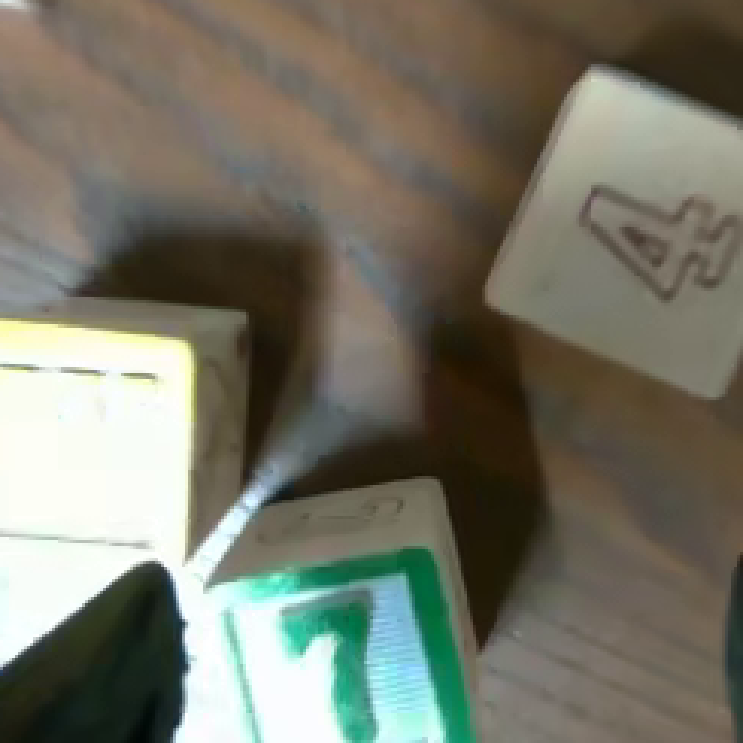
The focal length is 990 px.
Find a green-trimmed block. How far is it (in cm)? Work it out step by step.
Location: (341, 589)
Edge pixels: (232, 667), (468, 623)
Apparent size = sqrt((468 - 232)^2 + (667 - 623)^2) = 240 px
True size: about 2.9 cm
Distance = focal length * true size / apparent size = 990 * 2.9 / 240 = 12.0 cm
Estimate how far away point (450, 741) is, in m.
0.118
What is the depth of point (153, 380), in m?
0.117
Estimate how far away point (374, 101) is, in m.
0.142
